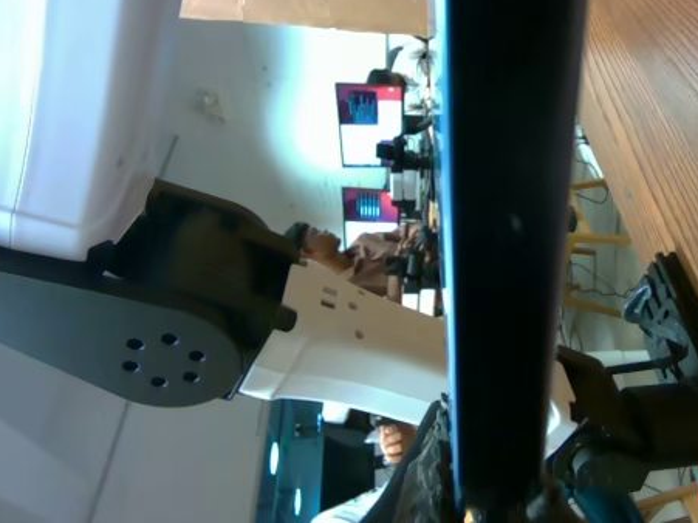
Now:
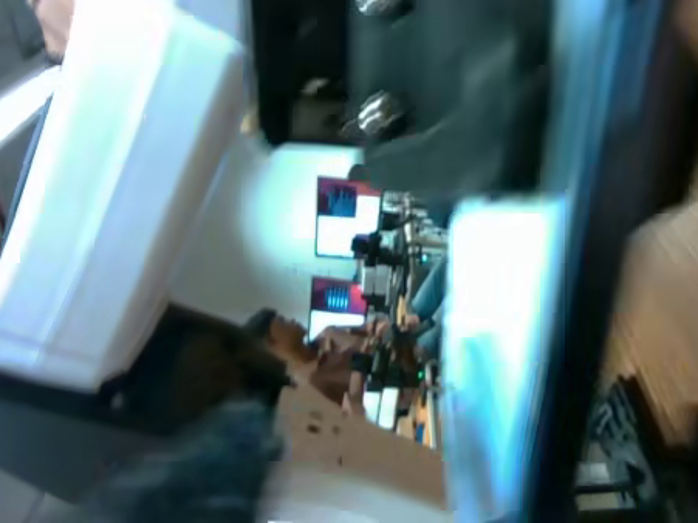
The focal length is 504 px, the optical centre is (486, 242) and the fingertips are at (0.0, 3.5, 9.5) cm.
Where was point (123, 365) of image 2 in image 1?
[109, 235]
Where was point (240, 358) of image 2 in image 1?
[241, 235]
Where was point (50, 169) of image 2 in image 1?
out of view
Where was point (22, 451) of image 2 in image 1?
[23, 324]
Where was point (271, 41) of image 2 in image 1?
out of view
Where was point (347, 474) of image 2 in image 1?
[367, 347]
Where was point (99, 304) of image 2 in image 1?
[62, 166]
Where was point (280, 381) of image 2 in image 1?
[289, 259]
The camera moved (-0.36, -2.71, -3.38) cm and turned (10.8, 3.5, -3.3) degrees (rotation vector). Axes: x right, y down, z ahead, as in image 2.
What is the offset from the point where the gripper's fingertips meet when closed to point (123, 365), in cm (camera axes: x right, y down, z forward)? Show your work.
Match in image 1: (109, 235)
Lens distortion: small
With the camera's turn undone = (109, 235) rotated by (-10.8, -3.5, 3.3) degrees = (52, 309)
Parallax in x = 52 - 123 = -71 px
Pixels from centre = 52 - 486 = -434 px
Depth = (focal length · move right - pixels from centre · move ahead) / parallax = (504 · (-0.36) - (-434) · (-3.38)) / (-71) = (-181.44 - 1466.92) / (-71) = -1648.36 / (-71) = 23.2 cm
Right of the camera ≈ -16.9 cm
Down from the camera ≈ 5.8 cm
Offset = (right, down, depth) - fingertips = (-16.9, 5.8, 23.2) - (0.0, 3.5, 9.5) = (-16.9, 2.3, 13.7) cm
Between the fingers? no
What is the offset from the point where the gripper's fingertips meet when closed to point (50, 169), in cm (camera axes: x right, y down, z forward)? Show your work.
Match in image 1: out of view, so can't triangulate
Depth ≈ 19.1 cm
Right of the camera ≈ -16.8 cm
Down from the camera ≈ -2.8 cm
Offset = (right, down, depth) - fingertips = (-16.8, -2.8, 19.1) - (0.0, 3.5, 9.5) = (-16.8, -6.3, 9.6) cm
Between the fingers? no
